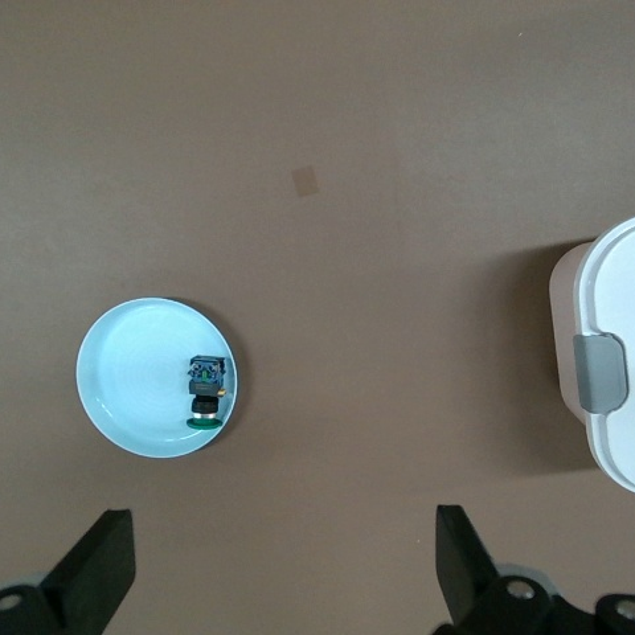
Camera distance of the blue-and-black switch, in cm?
Approx. 56.3 cm

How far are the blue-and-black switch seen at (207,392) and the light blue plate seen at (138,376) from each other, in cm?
Approx. 9.3 cm

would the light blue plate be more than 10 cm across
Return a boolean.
True

